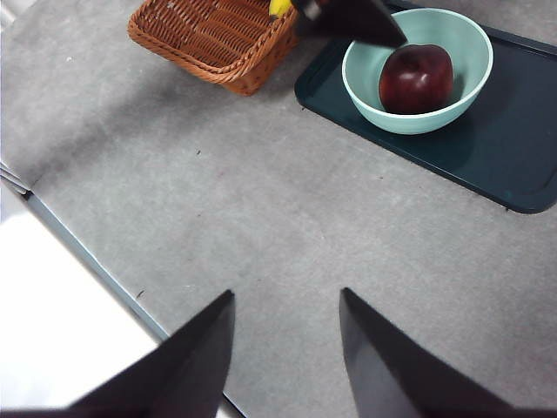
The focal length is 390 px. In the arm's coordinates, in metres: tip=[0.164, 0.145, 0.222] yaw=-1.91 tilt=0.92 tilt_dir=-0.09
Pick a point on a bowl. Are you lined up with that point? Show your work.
Bowl: at (469, 51)
Spot straight below the gripper: (365, 377)
Offset right in the picture ≈ 0.117 m
Offset up in the picture ≈ 0.251 m
Picture right, in the arm's axes = (cos(yaw), sin(yaw)) = (cos(-1.91), sin(-1.91)) = (-0.333, -0.943)
Picture up, in the arm's axes = (-sin(yaw), cos(yaw)) = (0.943, -0.333)
Move = offset right × picture right + offset up × picture up = 0.117 × (-0.333, -0.943) + 0.251 × (0.943, -0.333) = (0.198, -0.194) m
New position = tip + move = (0.164, 0.145) + (0.198, -0.194) = (0.362, -0.049) m
Length of the move = √(0.198² + (-0.194)²) = 0.277 m
Lined up (within 0.02 m)? 0.277 ≥ 0.02, so no
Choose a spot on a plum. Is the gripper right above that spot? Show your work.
Plum: at (416, 78)
Spot straight below the gripper: (365, 377)
Offset right in the picture ≈ 0.068 m
Offset up in the picture ≈ 0.216 m
Picture right, in the arm's axes = (cos(yaw), sin(yaw)) = (cos(-1.91), sin(-1.91)) = (-0.333, -0.943)
Picture up, in the arm's axes = (-sin(yaw), cos(yaw)) = (0.943, -0.333)
Move = offset right × picture right + offset up × picture up = 0.068 × (-0.333, -0.943) + 0.216 × (0.943, -0.333) = (0.181, -0.136) m
New position = tip + move = (0.164, 0.145) + (0.181, -0.136) = (0.345, 0.009) m
Length of the move = √(0.181² + (-0.136)²) = 0.226 m
Lined up (within 0.02 m)? 0.226 ≥ 0.02, so no
